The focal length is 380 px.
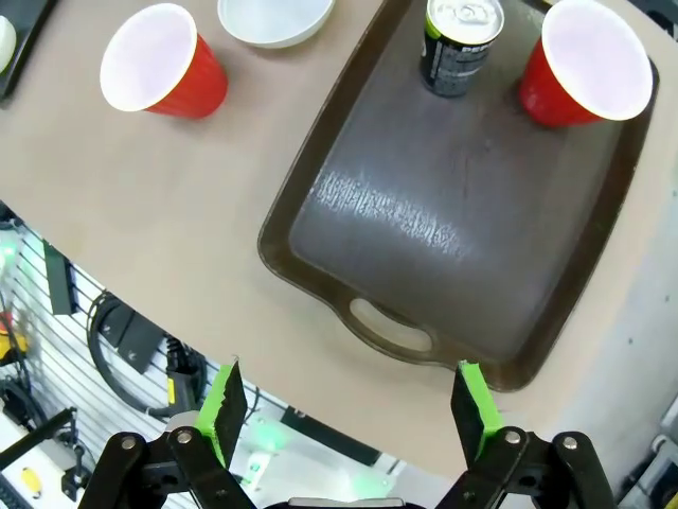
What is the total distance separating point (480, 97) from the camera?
0.319 metres

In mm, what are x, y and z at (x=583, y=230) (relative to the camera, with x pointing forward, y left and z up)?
(320, -230, 31)

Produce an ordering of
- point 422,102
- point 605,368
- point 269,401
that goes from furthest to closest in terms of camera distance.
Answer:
point 605,368 > point 269,401 > point 422,102

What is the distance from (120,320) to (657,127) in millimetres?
783

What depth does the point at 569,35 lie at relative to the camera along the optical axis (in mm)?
205

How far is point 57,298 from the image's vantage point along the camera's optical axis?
56.2 cm

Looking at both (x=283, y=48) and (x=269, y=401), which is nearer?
(x=283, y=48)

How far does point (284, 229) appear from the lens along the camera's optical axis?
1.161ft

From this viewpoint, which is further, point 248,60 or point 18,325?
point 18,325

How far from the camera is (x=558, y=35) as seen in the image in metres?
0.206

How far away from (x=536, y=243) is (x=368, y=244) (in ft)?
0.522

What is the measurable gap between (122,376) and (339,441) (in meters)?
0.393

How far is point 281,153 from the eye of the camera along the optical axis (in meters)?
0.352

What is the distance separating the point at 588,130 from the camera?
1.012ft

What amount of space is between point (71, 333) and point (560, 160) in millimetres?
796

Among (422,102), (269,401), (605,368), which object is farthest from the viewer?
(605,368)

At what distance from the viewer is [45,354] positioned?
60.3 cm

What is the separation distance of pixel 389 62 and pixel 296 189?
0.493ft

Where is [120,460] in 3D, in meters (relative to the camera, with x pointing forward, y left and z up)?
(0.077, 0.057, -0.050)

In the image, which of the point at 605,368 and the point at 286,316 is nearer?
the point at 286,316

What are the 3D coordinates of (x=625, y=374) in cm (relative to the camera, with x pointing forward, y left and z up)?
(125.4, -117.3, -46.5)

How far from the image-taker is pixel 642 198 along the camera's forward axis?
0.308m

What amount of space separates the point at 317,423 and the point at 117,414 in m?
0.396
